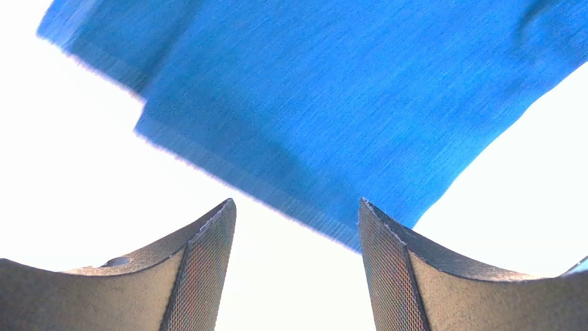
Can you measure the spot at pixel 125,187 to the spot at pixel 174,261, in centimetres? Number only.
18.0
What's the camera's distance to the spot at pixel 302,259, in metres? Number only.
0.265
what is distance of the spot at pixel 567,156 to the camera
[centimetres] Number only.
24.1
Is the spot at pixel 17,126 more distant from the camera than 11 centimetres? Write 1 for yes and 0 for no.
1
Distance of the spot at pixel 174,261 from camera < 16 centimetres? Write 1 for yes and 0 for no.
1
